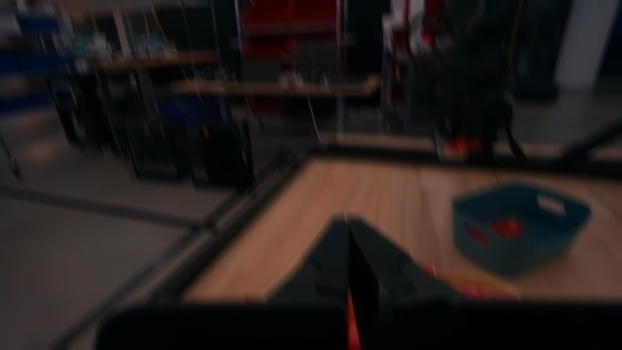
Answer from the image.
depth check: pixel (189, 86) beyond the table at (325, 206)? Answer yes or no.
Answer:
yes
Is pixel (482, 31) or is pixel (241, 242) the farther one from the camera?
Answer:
Pixel (241, 242) is the farther one.
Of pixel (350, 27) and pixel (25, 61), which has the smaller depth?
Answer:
Pixel (350, 27), I think.
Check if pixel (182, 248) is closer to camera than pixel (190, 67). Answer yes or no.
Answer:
yes
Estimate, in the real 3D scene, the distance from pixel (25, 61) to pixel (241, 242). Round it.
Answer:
Around 601 cm, point to point.
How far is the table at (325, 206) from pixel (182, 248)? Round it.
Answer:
Approximately 161 cm.
